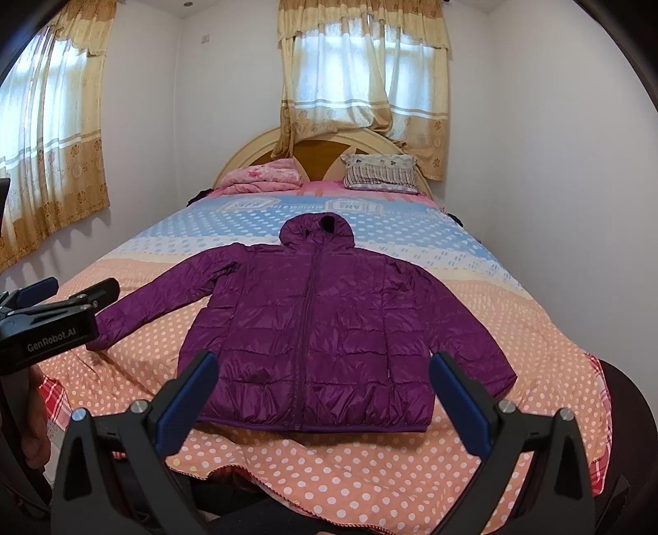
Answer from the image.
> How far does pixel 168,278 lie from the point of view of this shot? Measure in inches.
About 22.6 in.
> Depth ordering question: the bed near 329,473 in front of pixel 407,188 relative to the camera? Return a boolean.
True
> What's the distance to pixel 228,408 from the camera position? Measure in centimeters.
It's 30.0 cm away.
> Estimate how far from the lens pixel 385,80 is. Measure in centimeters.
Roughly 151.2 cm.
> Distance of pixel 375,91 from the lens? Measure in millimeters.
Roughly 1554 mm from the viewpoint.
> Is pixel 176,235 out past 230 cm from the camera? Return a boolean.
False
